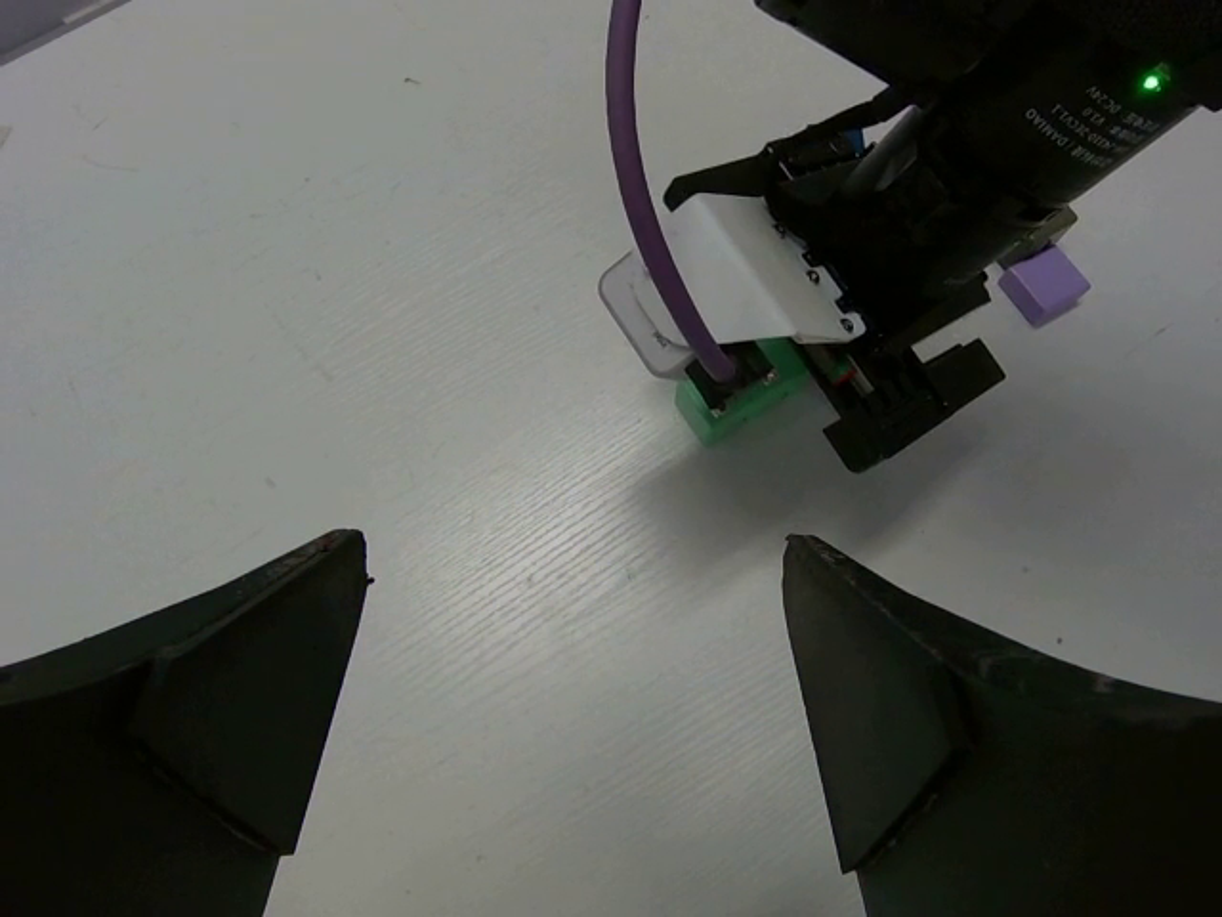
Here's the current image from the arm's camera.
How much jaw opening does the purple cube require in cm? Answer in a sentence.

I'd put it at 3.5 centimetres.

Find the depth of the green block. Report lengths in cm. Tell me briefly.

Depth: 35.9 centimetres.

Looking at this photo, what's the depth of the purple cube in cm? Answer in a sentence.

The depth is 37.9 centimetres.

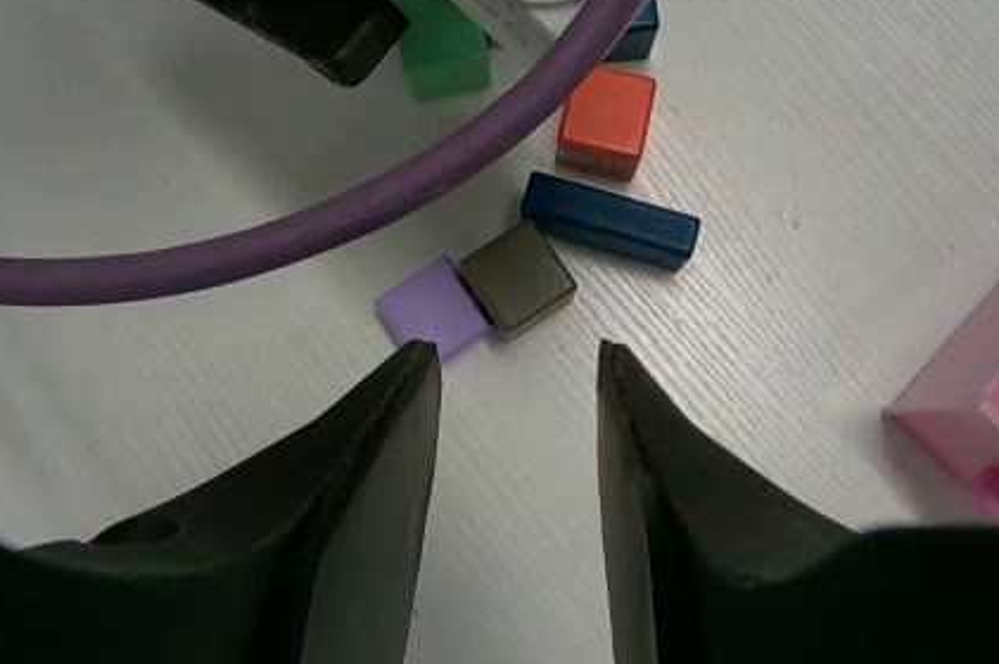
Find the depth of the purple cube at x=430, y=307. Report lengths in cm. Tell me briefly.

Depth: 31.8 centimetres.

Looking at this photo, what's the depth of the dark blue cube at x=584, y=214 in cm? Answer in a sentence.

The depth is 31.2 centimetres.

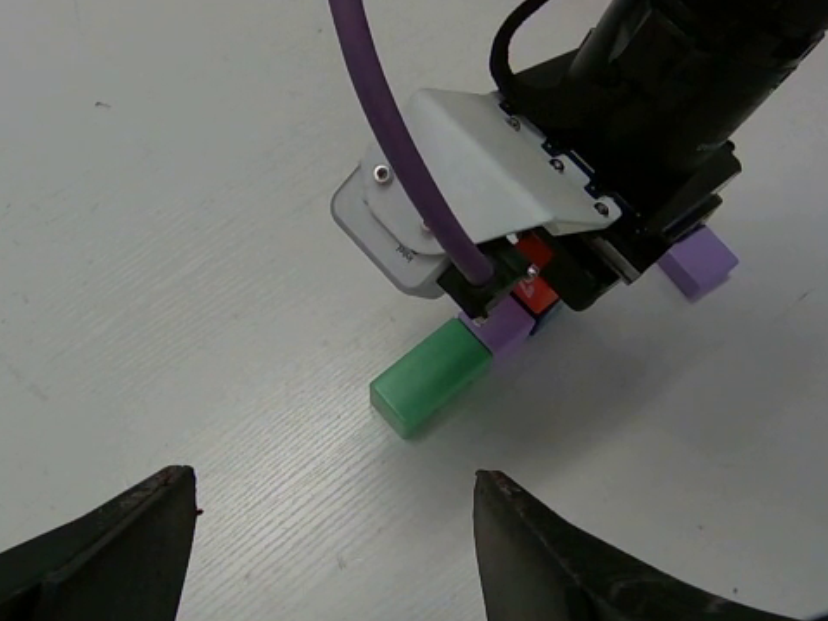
Find the depth of the light purple block at x=700, y=262. Report lengths in cm. Tell me briefly.

Depth: 37.8 centimetres.

Looking at this photo, what's the depth of the green block at x=450, y=358 in cm? Answer in a sentence.

The depth is 35.1 centimetres.

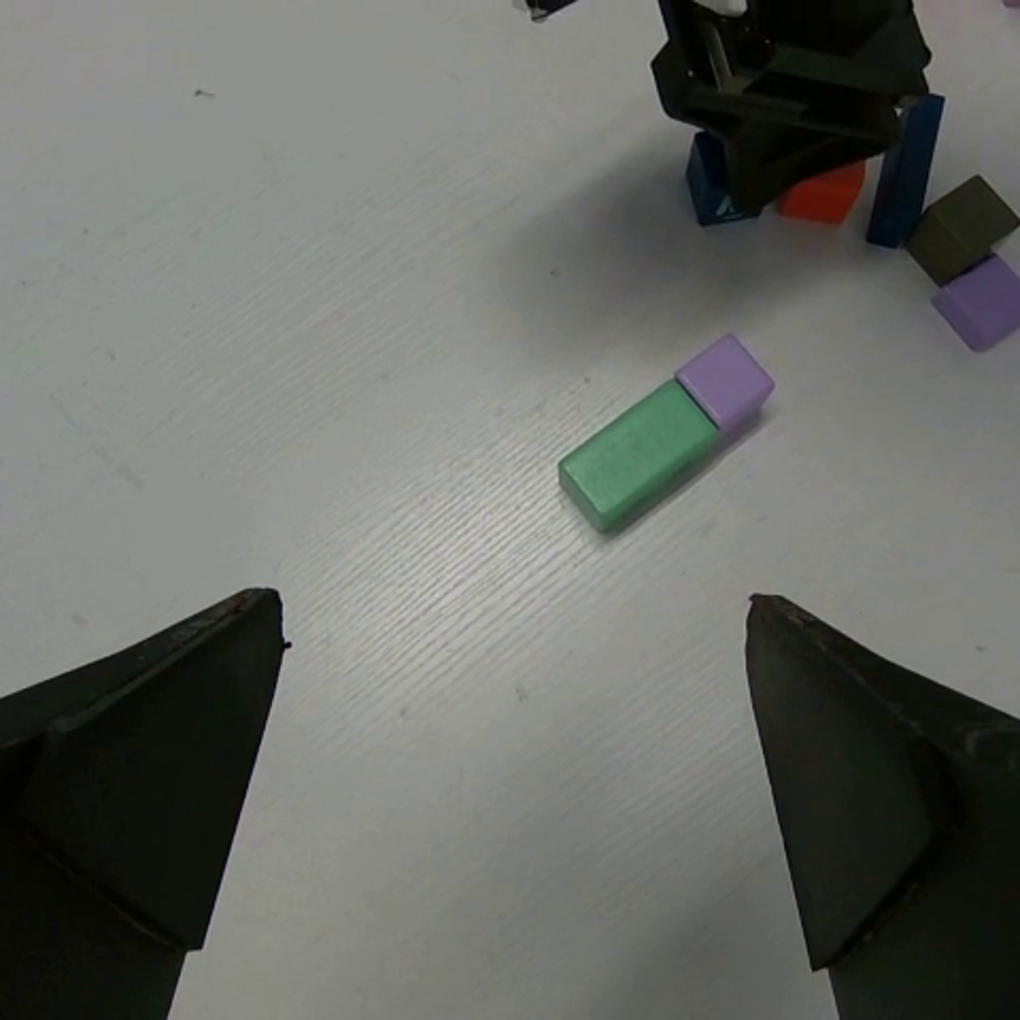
Find the depth of the purple cube at x=987, y=302. Report lengths in cm. Tell me briefly.

Depth: 35.4 centimetres.

Looking at this photo, what's the depth of the red-orange cube at x=821, y=200 in cm? Answer in a sentence.

The depth is 36.5 centimetres.

